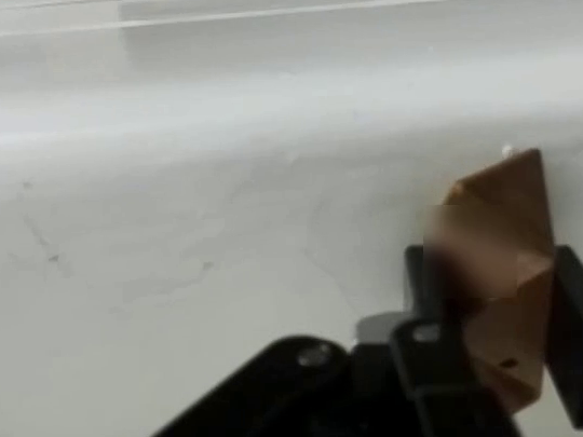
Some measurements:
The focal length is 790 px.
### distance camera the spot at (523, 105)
About 15.6 centimetres.

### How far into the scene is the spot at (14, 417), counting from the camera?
It's about 20.0 centimetres away.

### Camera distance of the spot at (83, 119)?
About 17.1 centimetres.

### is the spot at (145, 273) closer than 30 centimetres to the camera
Yes

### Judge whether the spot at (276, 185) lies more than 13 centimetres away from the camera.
Yes

